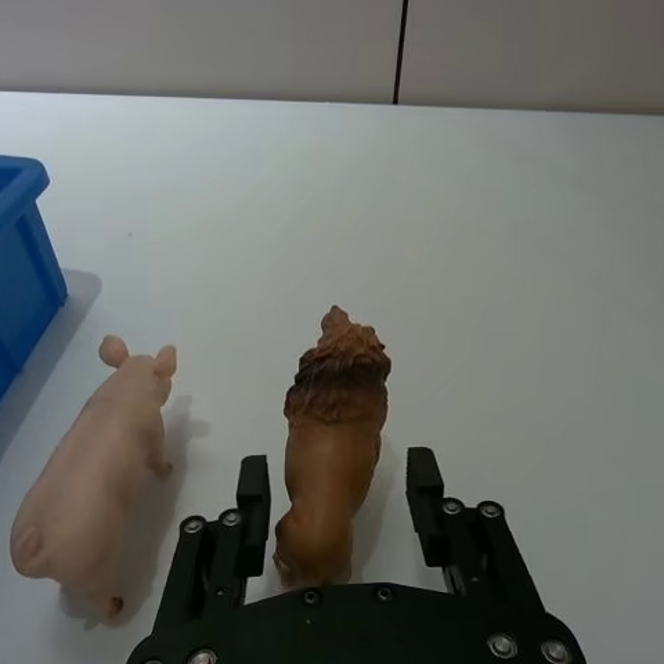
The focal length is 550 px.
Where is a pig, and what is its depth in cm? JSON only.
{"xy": [71, 519], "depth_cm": 14.9}
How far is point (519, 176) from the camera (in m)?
0.394
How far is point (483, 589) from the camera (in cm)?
12.4
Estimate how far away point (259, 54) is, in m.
0.461
